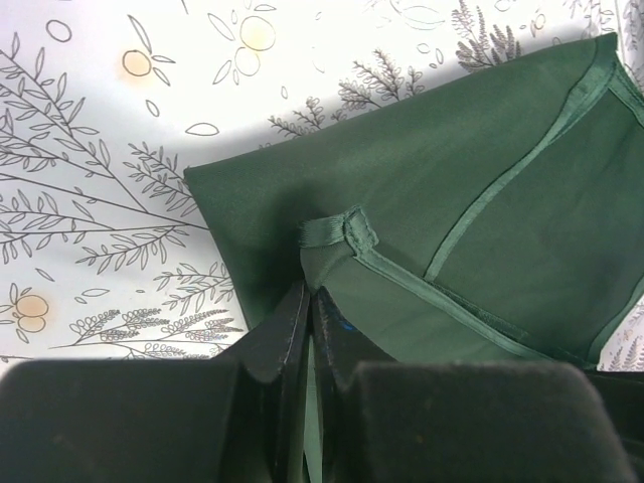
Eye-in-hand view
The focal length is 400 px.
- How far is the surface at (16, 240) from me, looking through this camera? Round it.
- 14 centimeters
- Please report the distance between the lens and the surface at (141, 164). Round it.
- 14 centimeters
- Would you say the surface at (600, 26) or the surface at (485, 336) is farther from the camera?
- The surface at (485, 336)
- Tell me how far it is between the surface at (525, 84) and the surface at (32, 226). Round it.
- 20 centimeters
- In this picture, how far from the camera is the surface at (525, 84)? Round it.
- 16 centimeters
